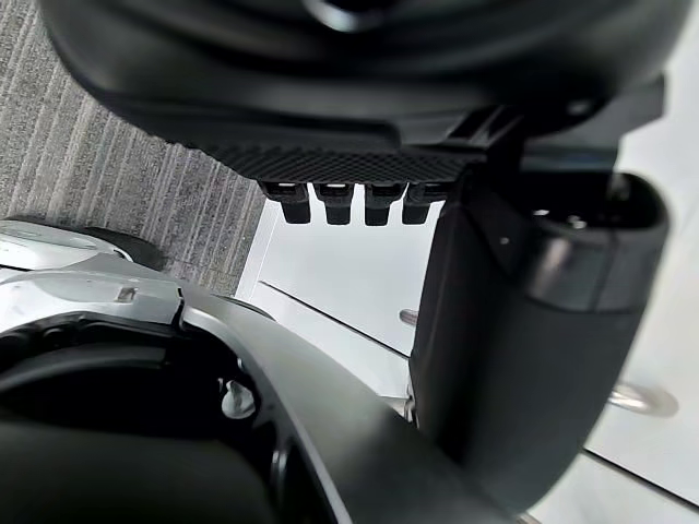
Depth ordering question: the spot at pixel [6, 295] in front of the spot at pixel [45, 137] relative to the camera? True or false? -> True.
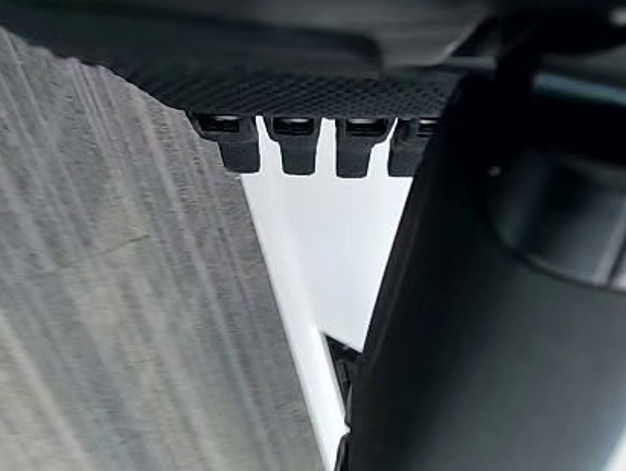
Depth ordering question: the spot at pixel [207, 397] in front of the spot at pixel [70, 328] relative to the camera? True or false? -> False.
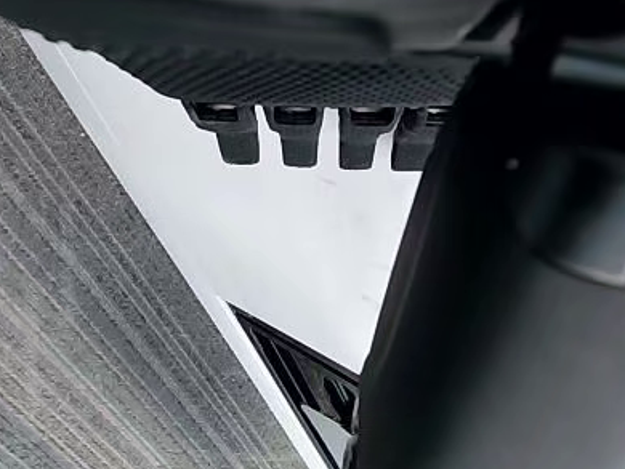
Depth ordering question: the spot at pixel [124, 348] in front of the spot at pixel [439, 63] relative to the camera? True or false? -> False.
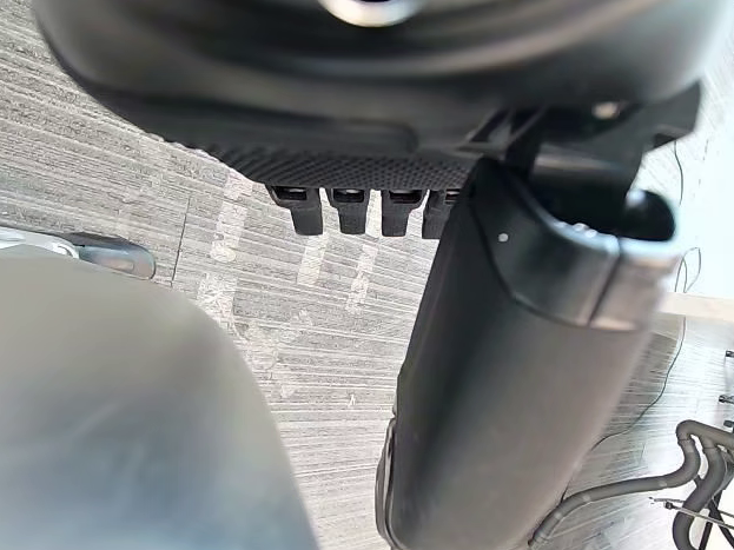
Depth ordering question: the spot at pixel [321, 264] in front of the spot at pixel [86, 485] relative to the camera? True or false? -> False.
